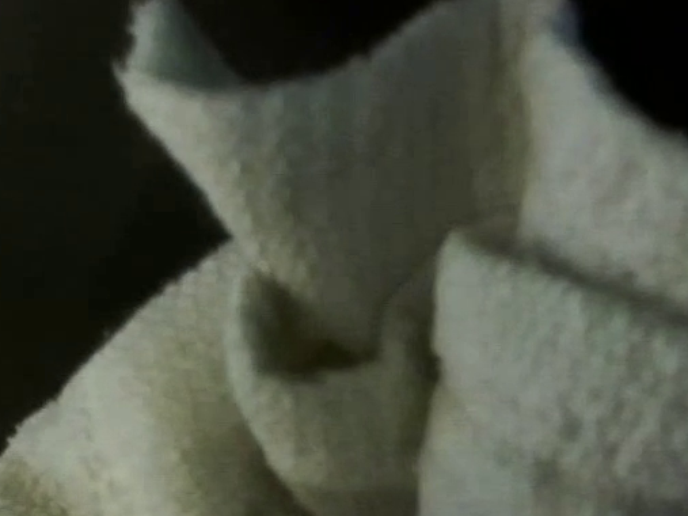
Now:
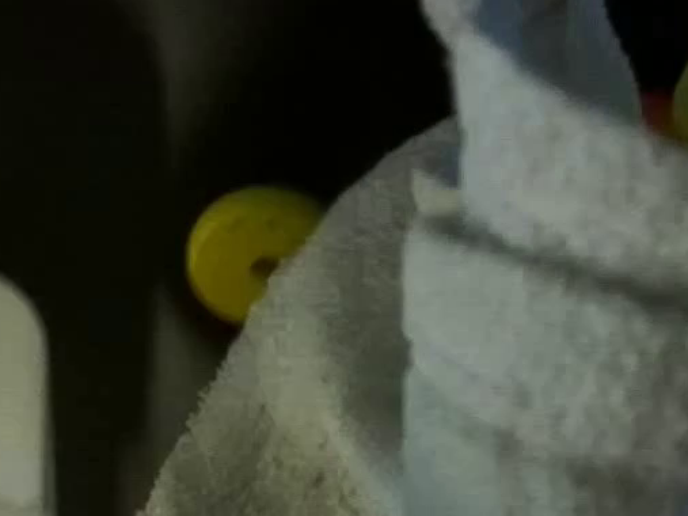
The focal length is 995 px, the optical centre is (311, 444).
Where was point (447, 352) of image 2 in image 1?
moved
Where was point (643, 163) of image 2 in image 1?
moved
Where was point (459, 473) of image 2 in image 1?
moved
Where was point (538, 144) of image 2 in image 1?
moved
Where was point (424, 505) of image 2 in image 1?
moved
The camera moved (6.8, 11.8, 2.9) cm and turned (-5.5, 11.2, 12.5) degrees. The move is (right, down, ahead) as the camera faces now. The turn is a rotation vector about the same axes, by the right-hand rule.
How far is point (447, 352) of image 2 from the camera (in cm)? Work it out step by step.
Same point in image 1: it moved, so can't triangulate
Estimated depth ≈ 11.9 cm
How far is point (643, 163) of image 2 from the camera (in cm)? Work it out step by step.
Same point in image 1: it moved, so can't triangulate
Estimated depth ≈ 10.7 cm
